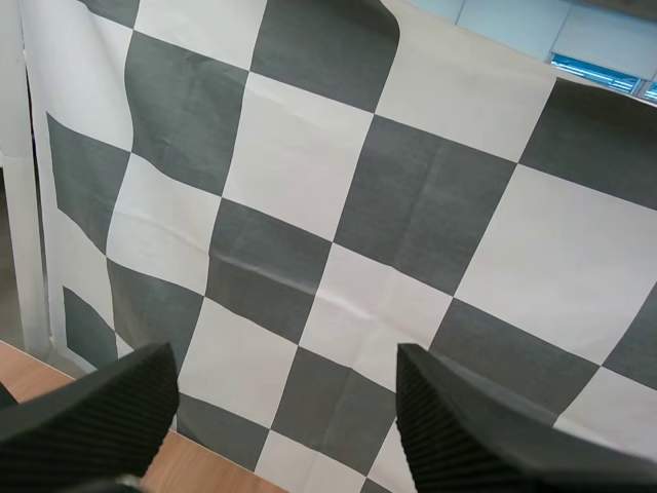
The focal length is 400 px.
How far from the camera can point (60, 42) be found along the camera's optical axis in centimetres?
51.6

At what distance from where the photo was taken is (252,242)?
0.523 meters

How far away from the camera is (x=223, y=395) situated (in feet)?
1.973

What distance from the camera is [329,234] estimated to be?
486 mm

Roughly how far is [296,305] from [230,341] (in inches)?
4.96

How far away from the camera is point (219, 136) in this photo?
493mm

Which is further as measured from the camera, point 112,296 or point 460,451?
point 112,296

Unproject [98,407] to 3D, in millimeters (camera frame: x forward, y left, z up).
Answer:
(81, 48, -32)

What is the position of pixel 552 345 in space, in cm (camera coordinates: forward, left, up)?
(41.5, -23.3, -10.0)

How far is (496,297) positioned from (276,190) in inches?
11.10

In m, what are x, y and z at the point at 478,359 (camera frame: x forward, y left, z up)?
(0.455, -0.170, -0.125)

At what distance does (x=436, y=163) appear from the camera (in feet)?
1.367

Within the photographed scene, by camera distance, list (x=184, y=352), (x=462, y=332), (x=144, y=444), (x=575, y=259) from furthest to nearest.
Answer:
(x=184, y=352) → (x=462, y=332) → (x=575, y=259) → (x=144, y=444)

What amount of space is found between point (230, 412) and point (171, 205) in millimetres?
321

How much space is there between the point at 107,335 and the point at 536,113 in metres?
0.719

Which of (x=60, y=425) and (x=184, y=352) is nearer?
(x=60, y=425)

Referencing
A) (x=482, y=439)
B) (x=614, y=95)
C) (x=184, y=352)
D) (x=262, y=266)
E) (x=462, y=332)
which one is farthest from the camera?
(x=184, y=352)

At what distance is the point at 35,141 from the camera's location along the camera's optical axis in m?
0.605

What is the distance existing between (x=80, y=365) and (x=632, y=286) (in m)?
0.900

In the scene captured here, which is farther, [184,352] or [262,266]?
[184,352]

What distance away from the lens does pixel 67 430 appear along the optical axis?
0.073 m

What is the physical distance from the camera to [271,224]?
50.8 cm

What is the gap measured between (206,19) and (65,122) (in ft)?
0.883
